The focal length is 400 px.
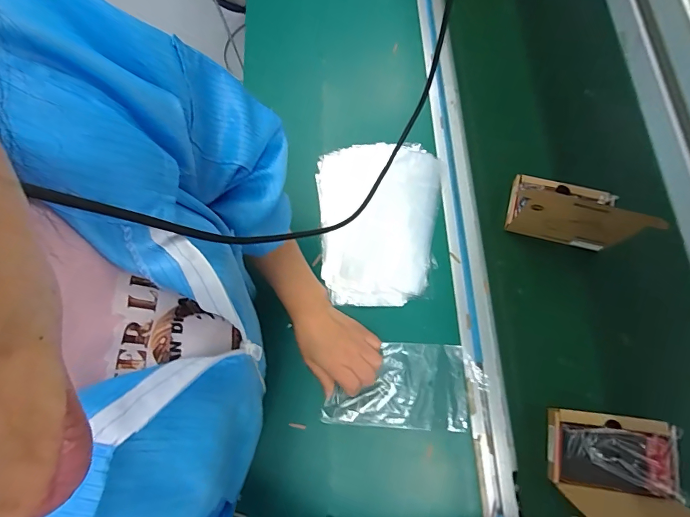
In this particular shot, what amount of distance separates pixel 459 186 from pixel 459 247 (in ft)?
0.322

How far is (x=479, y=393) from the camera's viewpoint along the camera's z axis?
19.24 inches

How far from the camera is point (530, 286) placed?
525mm

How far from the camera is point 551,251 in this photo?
532 millimetres

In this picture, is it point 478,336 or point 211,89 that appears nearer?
point 211,89

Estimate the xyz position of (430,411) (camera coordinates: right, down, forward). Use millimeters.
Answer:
(107, 191, 490)

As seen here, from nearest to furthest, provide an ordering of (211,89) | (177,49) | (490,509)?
(177,49) → (211,89) → (490,509)

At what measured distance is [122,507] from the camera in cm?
19.2

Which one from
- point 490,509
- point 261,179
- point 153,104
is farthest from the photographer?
point 490,509

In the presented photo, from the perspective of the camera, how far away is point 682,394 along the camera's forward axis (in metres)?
0.438

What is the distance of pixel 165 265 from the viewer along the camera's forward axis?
0.752 ft

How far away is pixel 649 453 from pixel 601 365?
0.104m

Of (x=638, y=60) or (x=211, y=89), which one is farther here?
(x=211, y=89)

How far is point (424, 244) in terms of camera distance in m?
0.548

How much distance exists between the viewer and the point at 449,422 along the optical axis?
482 mm

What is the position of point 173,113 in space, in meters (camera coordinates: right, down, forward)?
(-0.106, -0.091, 0.256)

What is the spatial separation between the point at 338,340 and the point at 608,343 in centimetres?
34.5

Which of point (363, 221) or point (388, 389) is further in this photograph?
point (363, 221)

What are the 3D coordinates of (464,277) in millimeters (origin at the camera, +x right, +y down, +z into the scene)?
(165, 25, 537)

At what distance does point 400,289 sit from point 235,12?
61.10 inches

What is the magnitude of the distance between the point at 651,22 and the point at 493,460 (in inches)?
18.14

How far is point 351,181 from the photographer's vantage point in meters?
0.586

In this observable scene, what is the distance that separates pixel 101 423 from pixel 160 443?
0.157 ft
